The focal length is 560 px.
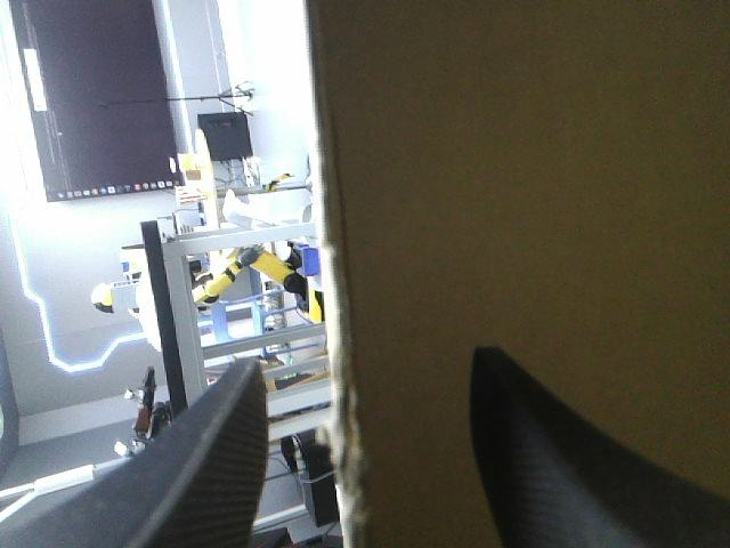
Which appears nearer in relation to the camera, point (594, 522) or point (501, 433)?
point (594, 522)

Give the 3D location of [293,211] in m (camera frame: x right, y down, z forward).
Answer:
(-0.404, -0.207, 3.410)

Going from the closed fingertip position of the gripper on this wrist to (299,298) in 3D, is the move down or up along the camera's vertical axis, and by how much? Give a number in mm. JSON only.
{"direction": "down", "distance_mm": 296}

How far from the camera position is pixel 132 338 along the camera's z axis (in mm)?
4524

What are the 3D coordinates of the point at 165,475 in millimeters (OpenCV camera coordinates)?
(-26, 30, 75)

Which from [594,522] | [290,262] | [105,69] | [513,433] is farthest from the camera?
[105,69]

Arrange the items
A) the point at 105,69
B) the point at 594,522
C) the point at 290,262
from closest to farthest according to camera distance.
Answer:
the point at 594,522 → the point at 290,262 → the point at 105,69

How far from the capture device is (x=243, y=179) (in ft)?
15.826

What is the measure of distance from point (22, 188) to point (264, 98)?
6.088 feet

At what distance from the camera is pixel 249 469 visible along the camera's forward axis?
10.4cm

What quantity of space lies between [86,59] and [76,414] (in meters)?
2.687

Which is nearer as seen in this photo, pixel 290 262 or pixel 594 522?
pixel 594 522

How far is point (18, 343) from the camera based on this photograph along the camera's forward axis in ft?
13.951

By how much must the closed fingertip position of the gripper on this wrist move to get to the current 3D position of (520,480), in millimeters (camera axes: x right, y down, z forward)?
(24, 5, -31)

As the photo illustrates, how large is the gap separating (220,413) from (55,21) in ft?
15.527

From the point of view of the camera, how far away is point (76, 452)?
4.153m

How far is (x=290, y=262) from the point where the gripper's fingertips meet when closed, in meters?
3.319

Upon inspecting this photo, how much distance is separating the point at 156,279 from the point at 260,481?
155.1cm

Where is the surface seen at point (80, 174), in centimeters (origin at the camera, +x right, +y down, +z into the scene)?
(-209.0, -53.7, 424.9)

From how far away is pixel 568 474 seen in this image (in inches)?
2.84

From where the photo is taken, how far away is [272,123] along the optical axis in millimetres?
4192

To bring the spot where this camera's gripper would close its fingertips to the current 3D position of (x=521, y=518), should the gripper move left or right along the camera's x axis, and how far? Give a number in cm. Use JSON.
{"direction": "right", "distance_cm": 2.4}

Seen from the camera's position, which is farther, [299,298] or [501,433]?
[299,298]

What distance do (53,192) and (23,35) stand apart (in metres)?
1.093

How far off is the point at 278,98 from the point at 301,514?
2.679m

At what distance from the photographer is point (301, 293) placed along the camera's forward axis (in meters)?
3.397

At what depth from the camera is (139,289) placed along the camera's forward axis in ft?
9.276
